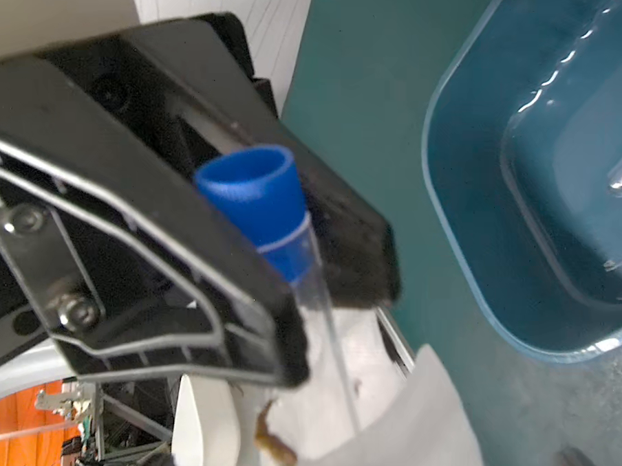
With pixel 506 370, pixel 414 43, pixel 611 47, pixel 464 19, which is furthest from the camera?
pixel 414 43

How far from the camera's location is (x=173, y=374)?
9.5 cm

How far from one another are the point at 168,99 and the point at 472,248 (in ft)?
0.62

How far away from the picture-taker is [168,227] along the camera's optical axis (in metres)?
0.08

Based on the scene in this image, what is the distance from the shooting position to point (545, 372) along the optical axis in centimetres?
27.4

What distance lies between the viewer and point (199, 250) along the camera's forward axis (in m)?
0.07

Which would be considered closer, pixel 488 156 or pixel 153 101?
pixel 153 101

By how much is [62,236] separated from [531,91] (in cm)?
26.7

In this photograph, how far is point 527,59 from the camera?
25.5 cm

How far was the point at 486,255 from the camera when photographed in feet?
0.82

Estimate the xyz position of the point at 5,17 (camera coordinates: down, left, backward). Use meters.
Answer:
(-0.045, 0.067, -0.109)

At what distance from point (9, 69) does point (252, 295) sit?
2.67 inches

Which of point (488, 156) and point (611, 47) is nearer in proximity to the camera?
point (611, 47)

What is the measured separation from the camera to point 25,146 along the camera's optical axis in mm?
85

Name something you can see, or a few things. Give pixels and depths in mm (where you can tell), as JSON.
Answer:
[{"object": "blue-capped test tube", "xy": [314, 279]}, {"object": "blue tray", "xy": [466, 115], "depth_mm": 273}]

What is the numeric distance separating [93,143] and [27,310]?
62mm

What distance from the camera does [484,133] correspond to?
0.926 ft

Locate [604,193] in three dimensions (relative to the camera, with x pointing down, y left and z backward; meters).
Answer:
(-0.020, -0.163, -0.240)
